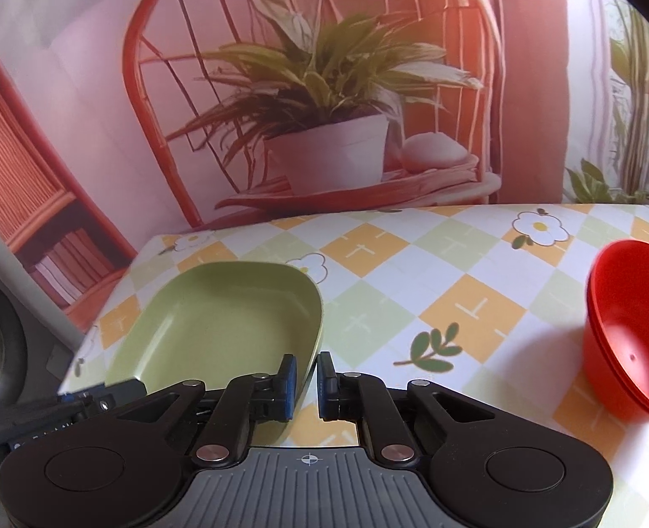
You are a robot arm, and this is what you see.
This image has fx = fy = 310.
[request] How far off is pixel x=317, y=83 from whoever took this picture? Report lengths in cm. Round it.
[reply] 30 centimeters
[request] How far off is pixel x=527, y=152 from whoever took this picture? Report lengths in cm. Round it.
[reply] 35 centimeters
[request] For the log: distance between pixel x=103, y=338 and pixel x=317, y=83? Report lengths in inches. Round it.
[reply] 14 inches
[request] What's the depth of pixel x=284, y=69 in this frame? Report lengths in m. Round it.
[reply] 0.28 meters
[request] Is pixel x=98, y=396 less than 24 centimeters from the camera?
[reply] yes
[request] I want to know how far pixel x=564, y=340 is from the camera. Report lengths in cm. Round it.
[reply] 16 centimeters
